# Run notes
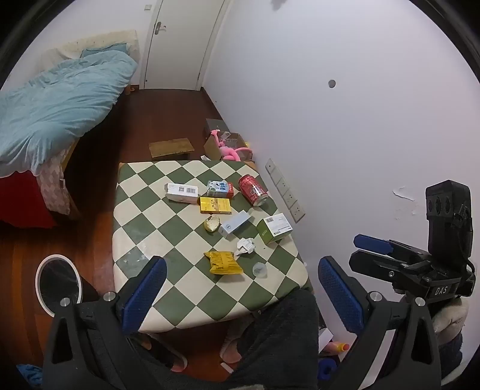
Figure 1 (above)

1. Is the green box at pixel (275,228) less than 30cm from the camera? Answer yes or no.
No.
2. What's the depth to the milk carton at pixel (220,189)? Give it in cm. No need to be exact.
60cm.
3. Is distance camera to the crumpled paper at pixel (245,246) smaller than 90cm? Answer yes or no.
Yes.
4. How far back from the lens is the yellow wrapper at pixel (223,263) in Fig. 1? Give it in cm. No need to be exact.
42cm.
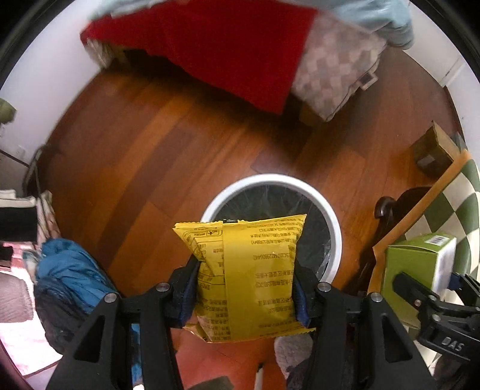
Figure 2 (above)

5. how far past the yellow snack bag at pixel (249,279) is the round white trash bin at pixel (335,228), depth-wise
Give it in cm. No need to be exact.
19cm.
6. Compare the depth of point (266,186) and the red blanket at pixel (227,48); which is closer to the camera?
Point (266,186).
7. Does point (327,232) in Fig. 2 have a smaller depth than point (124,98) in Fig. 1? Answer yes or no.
Yes.
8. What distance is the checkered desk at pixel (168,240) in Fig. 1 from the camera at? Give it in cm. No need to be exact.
47cm.
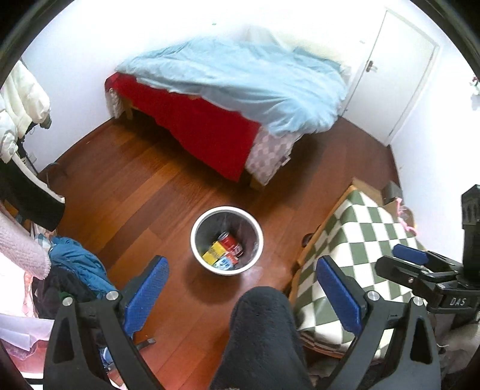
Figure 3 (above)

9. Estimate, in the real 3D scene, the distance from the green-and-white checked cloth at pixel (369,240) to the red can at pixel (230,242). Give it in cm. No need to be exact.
52cm.
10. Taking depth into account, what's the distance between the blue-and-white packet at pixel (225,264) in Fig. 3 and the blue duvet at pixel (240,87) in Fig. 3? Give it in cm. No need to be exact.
69cm.
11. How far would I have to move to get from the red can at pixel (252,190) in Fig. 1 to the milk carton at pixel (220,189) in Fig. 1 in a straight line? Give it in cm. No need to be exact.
11cm.
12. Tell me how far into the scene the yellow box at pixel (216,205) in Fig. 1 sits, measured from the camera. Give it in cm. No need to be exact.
58cm.
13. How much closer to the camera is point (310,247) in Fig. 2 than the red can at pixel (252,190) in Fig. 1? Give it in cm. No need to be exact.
26cm.
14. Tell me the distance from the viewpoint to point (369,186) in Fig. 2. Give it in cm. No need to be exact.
56cm.
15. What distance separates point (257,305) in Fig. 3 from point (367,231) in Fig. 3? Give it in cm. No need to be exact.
44cm.
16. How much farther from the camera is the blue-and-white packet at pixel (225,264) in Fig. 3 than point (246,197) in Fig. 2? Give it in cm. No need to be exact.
33cm.
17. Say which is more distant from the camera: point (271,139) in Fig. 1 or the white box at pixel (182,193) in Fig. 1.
Point (271,139) in Fig. 1.
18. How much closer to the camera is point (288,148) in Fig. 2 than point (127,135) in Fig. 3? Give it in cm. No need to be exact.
59cm.
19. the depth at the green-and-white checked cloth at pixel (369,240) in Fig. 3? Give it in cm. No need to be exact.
50cm.
